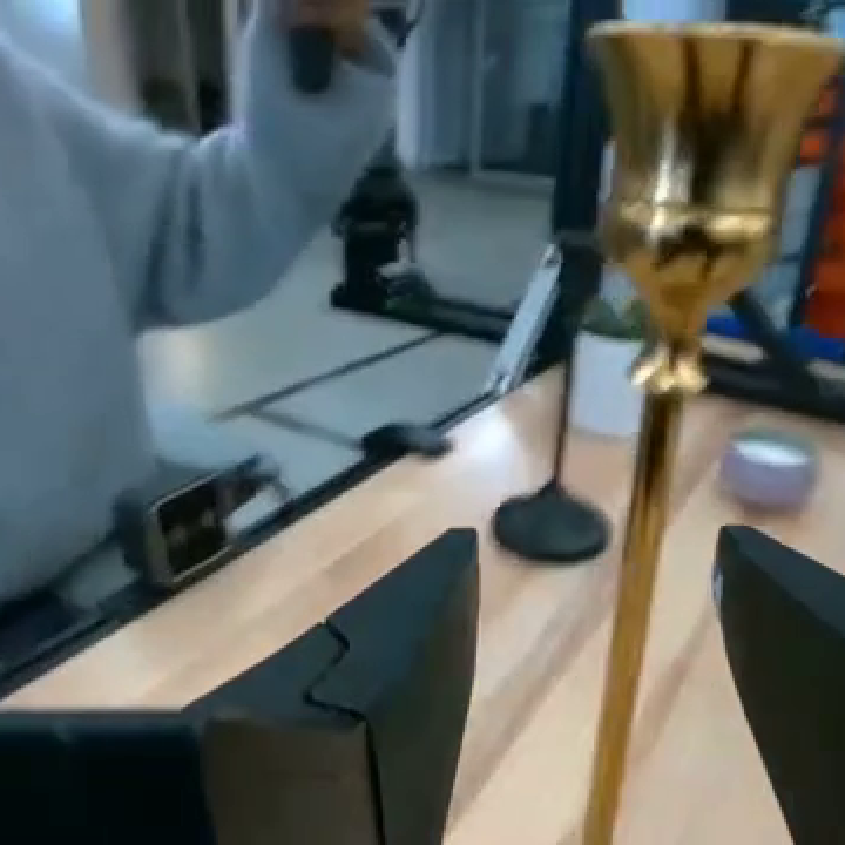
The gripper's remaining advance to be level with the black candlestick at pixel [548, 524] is 29.0cm.
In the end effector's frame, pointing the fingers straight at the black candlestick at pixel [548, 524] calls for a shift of 0.3cm right and 14.7cm down.
